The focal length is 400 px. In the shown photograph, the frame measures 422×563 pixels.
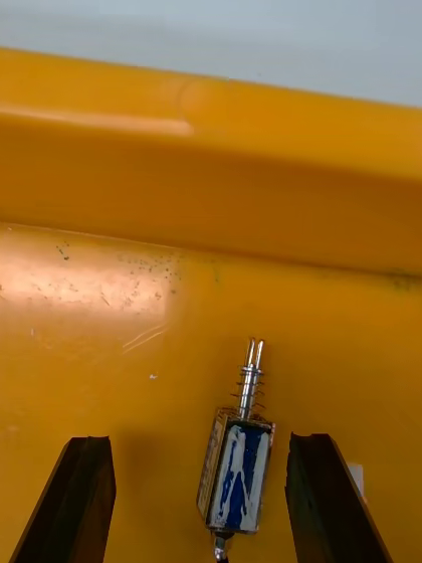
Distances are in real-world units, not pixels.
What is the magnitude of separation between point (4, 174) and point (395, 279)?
126 mm

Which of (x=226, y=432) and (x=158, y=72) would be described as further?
(x=226, y=432)

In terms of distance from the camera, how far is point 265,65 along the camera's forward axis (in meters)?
0.152

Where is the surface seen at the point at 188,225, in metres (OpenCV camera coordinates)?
(-0.007, -0.016, 0.114)

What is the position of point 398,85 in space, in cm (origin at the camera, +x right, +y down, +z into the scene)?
(7.4, -7.8, 15.3)

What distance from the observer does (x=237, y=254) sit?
0.451ft

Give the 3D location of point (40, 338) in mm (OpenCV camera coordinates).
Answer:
(-56, 19, 130)

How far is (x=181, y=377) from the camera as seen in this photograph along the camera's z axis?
13.0 cm

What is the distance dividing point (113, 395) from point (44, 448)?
2.6 centimetres

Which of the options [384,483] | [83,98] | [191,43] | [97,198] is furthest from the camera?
[191,43]

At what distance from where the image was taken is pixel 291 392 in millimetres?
131

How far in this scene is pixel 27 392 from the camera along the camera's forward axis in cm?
12.7

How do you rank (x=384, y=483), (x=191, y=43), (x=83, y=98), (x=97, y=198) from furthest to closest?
(x=191, y=43) > (x=384, y=483) > (x=97, y=198) > (x=83, y=98)

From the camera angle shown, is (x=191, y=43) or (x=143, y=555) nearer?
(x=143, y=555)

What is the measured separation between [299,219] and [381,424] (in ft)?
0.253

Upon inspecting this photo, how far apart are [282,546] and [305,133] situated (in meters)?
0.120

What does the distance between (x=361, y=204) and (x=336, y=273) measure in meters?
0.054

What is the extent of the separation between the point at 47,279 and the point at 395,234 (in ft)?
0.355

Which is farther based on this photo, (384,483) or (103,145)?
(384,483)

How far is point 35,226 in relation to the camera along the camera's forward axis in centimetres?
13.6

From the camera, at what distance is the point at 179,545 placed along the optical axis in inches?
4.82

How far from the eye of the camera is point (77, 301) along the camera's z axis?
133 mm

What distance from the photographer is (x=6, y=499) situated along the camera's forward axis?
0.122 m
